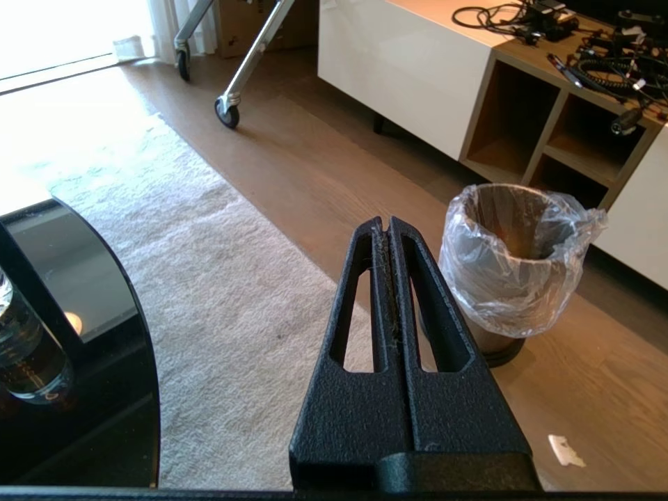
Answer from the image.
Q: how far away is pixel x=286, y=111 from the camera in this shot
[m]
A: About 1.56 metres.
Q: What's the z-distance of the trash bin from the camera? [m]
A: About 0.71 metres.
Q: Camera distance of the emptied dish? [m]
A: I can't see the emptied dish here.
